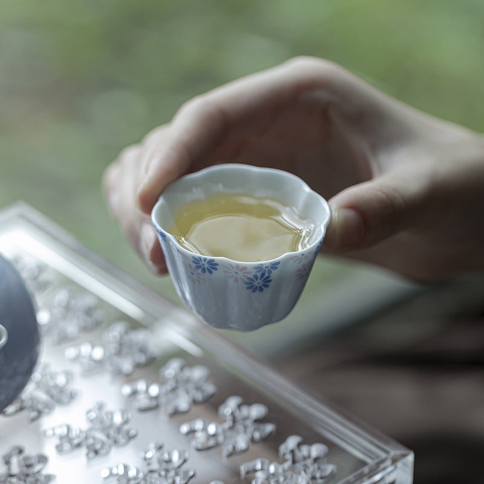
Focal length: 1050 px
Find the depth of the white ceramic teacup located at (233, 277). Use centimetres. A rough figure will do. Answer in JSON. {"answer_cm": 36}
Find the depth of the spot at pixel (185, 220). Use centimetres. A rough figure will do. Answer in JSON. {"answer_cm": 39}
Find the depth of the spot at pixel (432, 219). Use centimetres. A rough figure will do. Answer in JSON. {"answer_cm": 46}
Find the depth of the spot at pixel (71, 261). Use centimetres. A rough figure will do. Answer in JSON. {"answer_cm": 52}
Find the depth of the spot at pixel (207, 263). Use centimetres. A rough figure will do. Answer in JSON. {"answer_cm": 36}
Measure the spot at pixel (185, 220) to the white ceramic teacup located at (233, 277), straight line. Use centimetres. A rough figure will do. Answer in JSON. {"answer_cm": 4}
